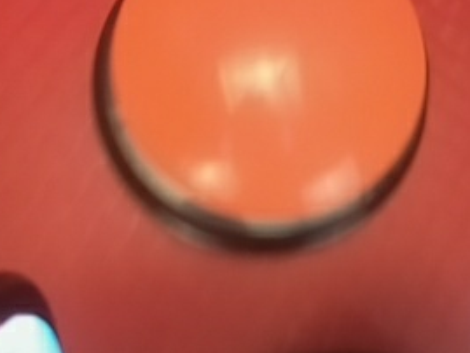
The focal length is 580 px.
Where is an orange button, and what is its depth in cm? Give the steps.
Pixel: (264, 58)
Edges: (103, 76), (425, 76)
Size in pixels = 425 - 103 = 322 px
Physical size ≈ 7.3 cm
Distance = focal length × physical size / size in pixels = 580 × 7.3 / 322 = 13.1 cm
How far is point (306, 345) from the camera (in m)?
0.15
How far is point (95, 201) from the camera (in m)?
0.15
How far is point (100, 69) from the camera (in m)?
0.14
